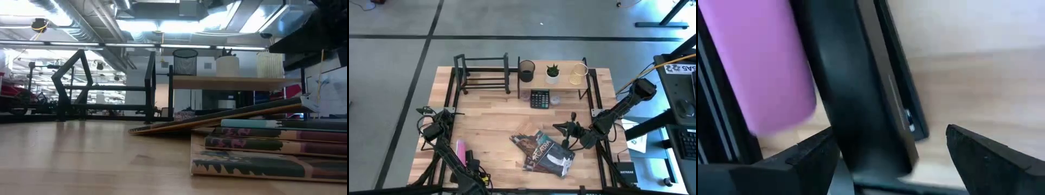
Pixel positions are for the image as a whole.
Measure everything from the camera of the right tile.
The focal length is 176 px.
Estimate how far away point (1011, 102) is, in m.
0.10
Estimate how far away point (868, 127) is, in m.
0.08
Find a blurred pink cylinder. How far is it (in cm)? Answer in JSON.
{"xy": [763, 65], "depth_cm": 7.1}
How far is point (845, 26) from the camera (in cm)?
7.1
